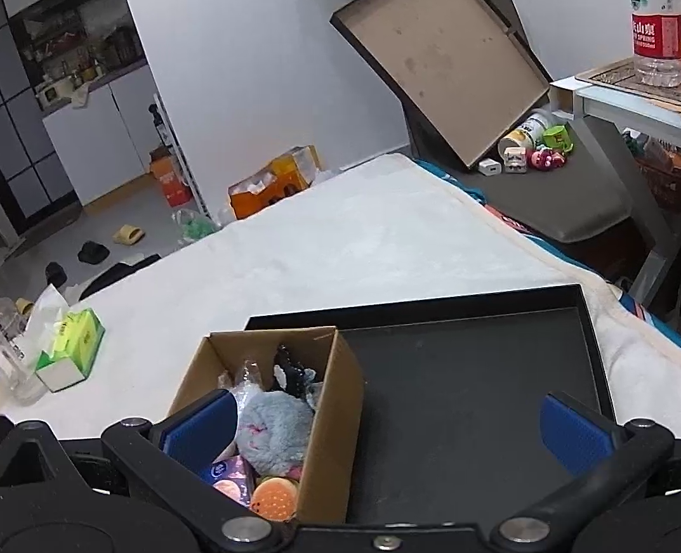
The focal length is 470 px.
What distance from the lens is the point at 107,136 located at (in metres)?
2.58

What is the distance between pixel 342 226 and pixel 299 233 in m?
0.08

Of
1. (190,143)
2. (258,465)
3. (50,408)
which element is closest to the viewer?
(258,465)

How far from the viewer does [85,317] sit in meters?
0.75

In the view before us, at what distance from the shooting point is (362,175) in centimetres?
94.8

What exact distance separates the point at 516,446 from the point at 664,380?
0.560 feet

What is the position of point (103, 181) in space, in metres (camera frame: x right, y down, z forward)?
(-1.522, -0.598, 2.710)

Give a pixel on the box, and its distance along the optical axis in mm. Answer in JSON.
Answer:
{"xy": [336, 420], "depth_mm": 401}

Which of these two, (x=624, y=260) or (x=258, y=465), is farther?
(x=624, y=260)

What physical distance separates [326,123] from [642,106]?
5.144 feet

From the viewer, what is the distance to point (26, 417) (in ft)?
2.18

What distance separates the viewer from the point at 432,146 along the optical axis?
935mm

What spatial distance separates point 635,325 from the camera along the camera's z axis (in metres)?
0.45

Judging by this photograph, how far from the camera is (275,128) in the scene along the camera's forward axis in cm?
178.1

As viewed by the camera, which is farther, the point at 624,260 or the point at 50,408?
the point at 624,260

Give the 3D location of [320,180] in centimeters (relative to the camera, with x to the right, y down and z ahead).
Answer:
(-7.8, -36.6, 177.9)

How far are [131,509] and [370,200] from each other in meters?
0.82

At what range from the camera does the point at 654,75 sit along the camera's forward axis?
1.357ft
